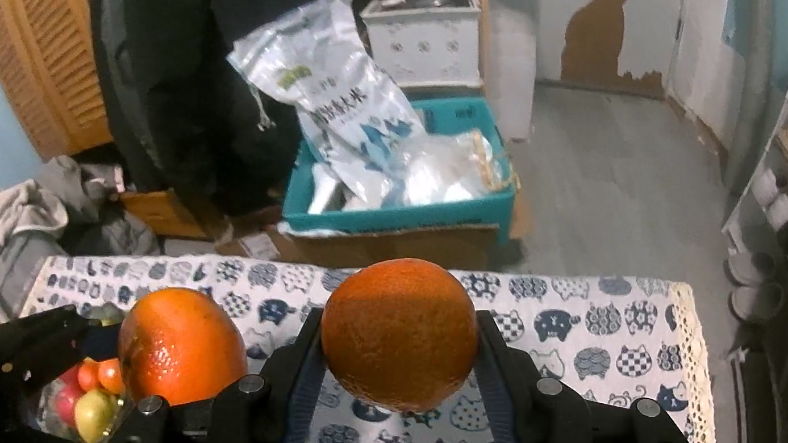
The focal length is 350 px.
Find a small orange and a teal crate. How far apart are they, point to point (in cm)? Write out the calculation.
Small orange: at (399, 326), depth ≈ 8.8 cm
Teal crate: at (452, 116), depth ≈ 66.0 cm
Gap across the image ≈ 27.3 cm
Depth gap = 66.0 - 8.8 = 57.2 cm
Straight-line distance = sqrt(gap across the image^2 + depth gap^2) = sqrt(27.3^2 + 57.2^2) = 63.4 cm
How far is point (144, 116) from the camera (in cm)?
50.9
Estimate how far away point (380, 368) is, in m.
0.087
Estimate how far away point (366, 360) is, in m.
0.089
